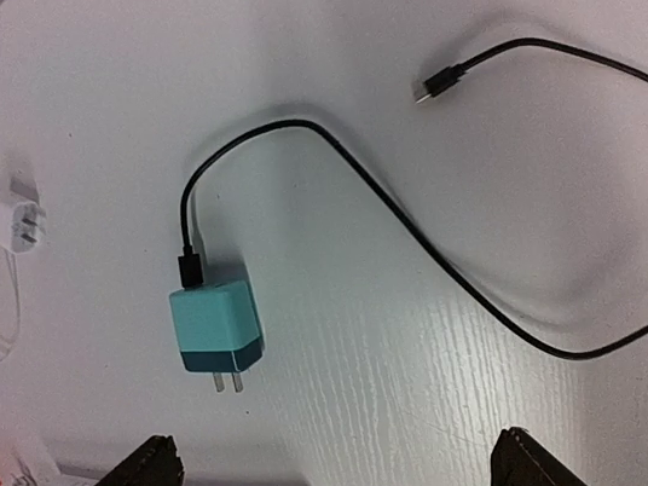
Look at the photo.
far object point (600, 98) vs point (383, 27): point (383, 27)
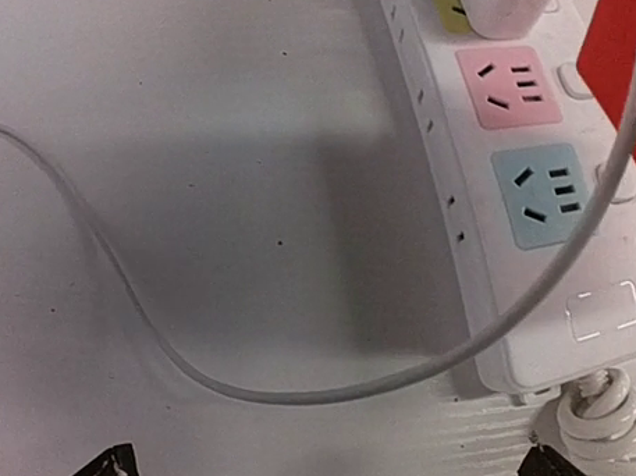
far object point (582, 86) vs point (38, 13): point (38, 13)
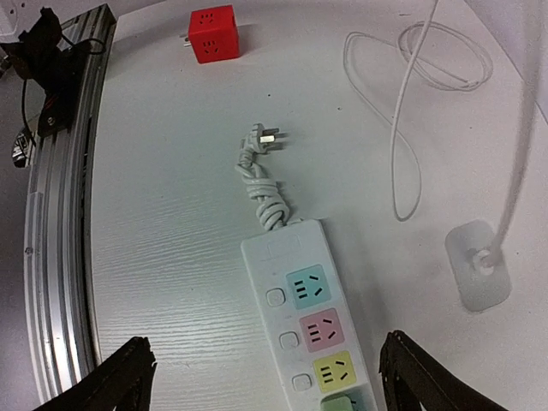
far object point (408, 168) vs point (372, 34): point (372, 34)
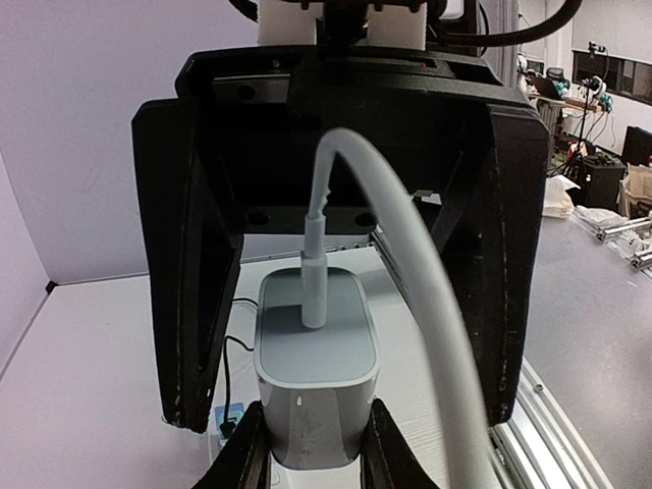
far object point (173, 198) vs point (283, 213): point (283, 213)
